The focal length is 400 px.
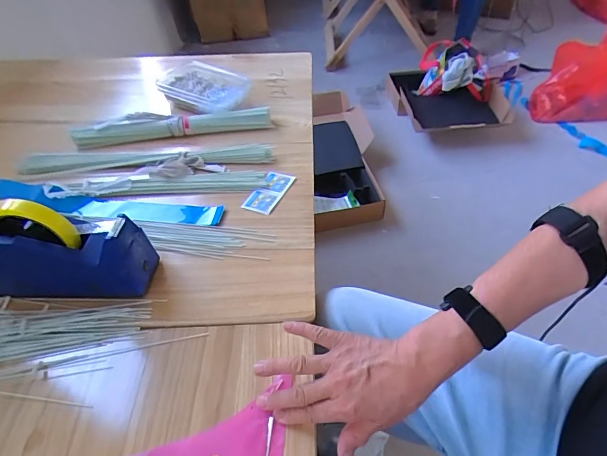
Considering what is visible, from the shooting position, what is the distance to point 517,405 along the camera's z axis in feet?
1.255

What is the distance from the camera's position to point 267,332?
1.593 ft

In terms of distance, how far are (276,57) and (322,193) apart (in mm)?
506

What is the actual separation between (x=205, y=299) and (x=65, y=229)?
177mm

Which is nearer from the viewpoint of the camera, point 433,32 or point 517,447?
point 517,447

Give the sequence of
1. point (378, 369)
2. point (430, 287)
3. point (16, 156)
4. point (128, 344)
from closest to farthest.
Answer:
point (378, 369) < point (128, 344) < point (16, 156) < point (430, 287)

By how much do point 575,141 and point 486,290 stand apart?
153.4 cm

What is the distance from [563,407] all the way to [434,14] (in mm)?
2419

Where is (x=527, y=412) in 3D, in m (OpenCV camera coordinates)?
(0.227, 0.186, 0.375)

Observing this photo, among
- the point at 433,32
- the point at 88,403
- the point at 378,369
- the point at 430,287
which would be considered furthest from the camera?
the point at 433,32

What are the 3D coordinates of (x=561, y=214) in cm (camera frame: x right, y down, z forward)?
(22.7, -1.1, 33.7)

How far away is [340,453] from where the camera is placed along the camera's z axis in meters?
0.366

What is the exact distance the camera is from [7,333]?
496 millimetres

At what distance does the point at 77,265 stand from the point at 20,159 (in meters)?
0.382

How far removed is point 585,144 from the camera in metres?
1.489

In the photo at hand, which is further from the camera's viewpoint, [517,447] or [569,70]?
[569,70]

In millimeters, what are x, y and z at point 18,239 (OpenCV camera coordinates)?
(-321, 15, 482)

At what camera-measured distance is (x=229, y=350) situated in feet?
1.554

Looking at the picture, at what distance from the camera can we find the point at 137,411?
431 millimetres

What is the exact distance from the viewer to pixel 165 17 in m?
1.951

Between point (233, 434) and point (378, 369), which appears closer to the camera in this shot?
point (378, 369)

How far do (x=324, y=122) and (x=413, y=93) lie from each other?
461 mm

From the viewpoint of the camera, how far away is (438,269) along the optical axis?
128.4cm
